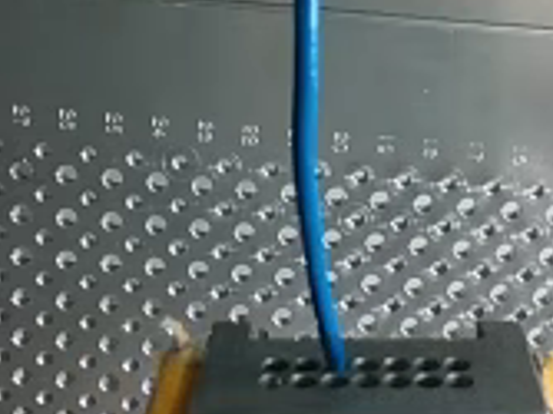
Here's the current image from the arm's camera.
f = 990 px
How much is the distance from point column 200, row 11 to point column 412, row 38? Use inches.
3.6 inches
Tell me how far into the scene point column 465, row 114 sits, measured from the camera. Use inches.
17.0 inches
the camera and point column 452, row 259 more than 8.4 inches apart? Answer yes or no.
yes
